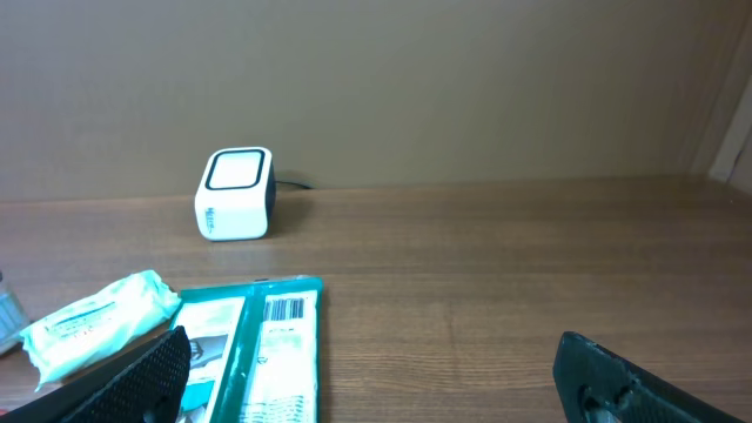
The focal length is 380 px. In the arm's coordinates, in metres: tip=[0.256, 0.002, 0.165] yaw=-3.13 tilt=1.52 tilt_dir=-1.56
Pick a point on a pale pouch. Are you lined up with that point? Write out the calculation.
Pale pouch: pixel (85, 333)
Going straight down, the gripper lands: below the image
Gap right in the image ≈ -0.248 m
Gap up in the image ≈ 0.166 m
Image right, in the arm's axes = (cos(yaw), sin(yaw)) = (cos(-3.13), sin(-3.13)) = (-1.000, -0.012)
Image up, in the arm's axes = (-sin(yaw), cos(yaw)) = (0.012, -1.000)
Move = gap right × image right + gap up × image up = -0.248 × (-1.000, -0.012) + 0.166 × (0.012, -1.000) = (0.250, -0.163) m
New position = tip + move = (0.256, 0.002) + (0.250, -0.163) = (0.506, -0.161) m
Length of the move = √(0.250² + (-0.163)²) = 0.298 m
Lined up (within 0.02 m)? 0.298 ≥ 0.02, so no
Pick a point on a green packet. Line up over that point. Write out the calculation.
Green packet: pixel (249, 322)
Going straight down, the gripper lands: below the image
Gap right in the image ≈ -0.114 m
Gap up in the image ≈ 0.181 m
Image right, in the arm's axes = (cos(yaw), sin(yaw)) = (cos(-3.13), sin(-3.13)) = (-1.000, -0.012)
Image up, in the arm's axes = (-sin(yaw), cos(yaw)) = (0.012, -1.000)
Move = gap right × image right + gap up × image up = -0.114 × (-1.000, -0.012) + 0.181 × (0.012, -1.000) = (0.116, -0.180) m
New position = tip + move = (0.256, 0.002) + (0.116, -0.180) = (0.372, -0.178) m
Length of the move = √(0.116² + (-0.180)²) = 0.214 m
Lined up to begin with (within 0.02 m)? 0.214 ≥ 0.02, so no
